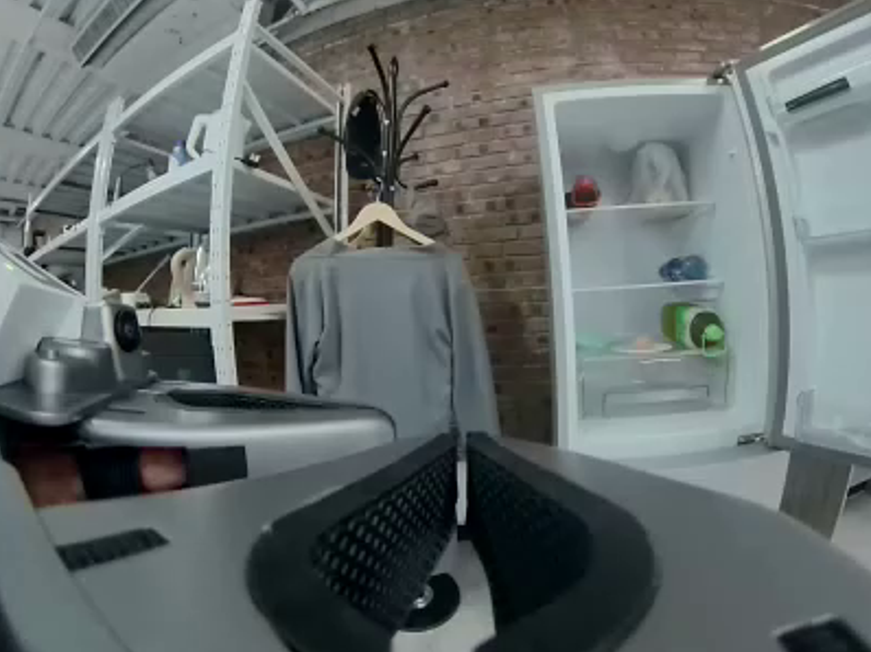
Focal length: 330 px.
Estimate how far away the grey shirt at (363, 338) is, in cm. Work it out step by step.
True size ≈ 47.7 cm
Endpoints: (287, 338), (482, 338)
Size in pixels = 482 − 287 = 195 px
Distance = focal length × true size ÷ size in pixels = 330 × 47.7 ÷ 195 = 80.7 cm
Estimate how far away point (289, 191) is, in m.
1.058
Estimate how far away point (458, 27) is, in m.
1.290
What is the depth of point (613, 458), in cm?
60.2
